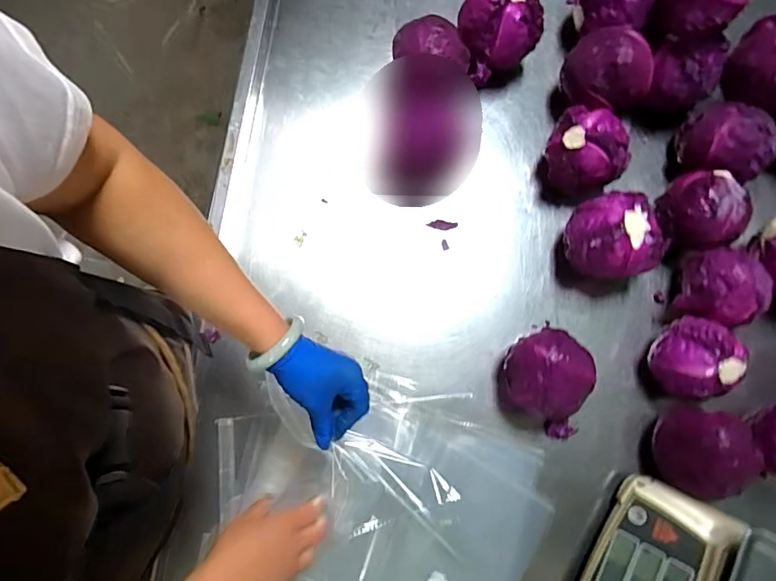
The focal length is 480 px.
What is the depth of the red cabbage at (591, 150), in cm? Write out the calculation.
Edges: (579, 105), (579, 195)
Physical size ~ 12.9 cm
Apparent size = 195 - 105 = 90 px
Distance from the camera = focal length * physical size / apparent size = 480 * 12.9 / 90 = 68.8 cm
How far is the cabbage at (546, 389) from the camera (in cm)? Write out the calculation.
Edges: (506, 351), (585, 401)
Physical size ~ 12.1 cm
Apparent size = sqrt((585 - 506)**2 + (401 - 351)**2) = 93 px
Distance from the camera = focal length * physical size / apparent size = 480 * 12.1 / 93 = 62.5 cm
